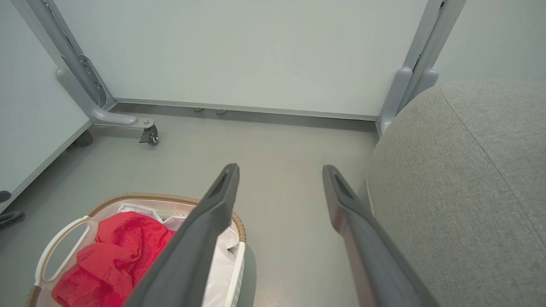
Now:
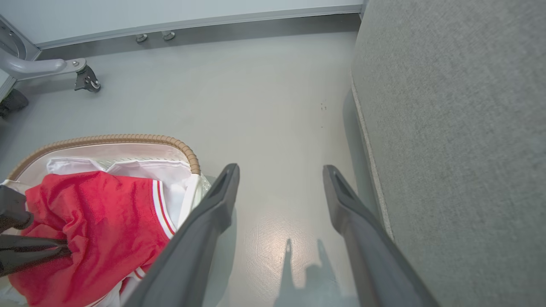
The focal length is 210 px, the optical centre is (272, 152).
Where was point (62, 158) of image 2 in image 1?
[132, 205]
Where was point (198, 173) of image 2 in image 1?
[244, 241]
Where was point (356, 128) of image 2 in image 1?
hidden
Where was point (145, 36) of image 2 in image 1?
[201, 108]
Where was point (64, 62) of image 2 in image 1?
[136, 119]
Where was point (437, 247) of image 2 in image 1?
out of view
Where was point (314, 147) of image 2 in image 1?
[329, 230]
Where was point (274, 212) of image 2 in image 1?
[289, 286]
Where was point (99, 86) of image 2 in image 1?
[157, 141]
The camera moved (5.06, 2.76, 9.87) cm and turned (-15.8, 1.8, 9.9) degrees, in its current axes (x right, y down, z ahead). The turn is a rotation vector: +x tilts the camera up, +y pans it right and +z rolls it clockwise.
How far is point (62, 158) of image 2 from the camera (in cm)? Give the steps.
In image 1: (132, 205)
Lens distortion: too large to triangulate
Depth ~ 30.8 cm
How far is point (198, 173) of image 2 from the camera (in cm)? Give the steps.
In image 1: (244, 241)
Lens distortion: small
Corrected for the turn = (244, 241) rotated by (15.8, -1.8, -9.9) degrees = (249, 183)
Shift in x = 249 - 198 = 51 px
Pixels from centre = 249 - 272 = -23 px
Depth = (focal length * move right - pixels from centre * move ahead) / shift = (210 * 5.06 - (-23) * 9.87) / 51 = (1062.6 - (-227.01)) / 51 = 1289.61 / 51 = 25.3 cm
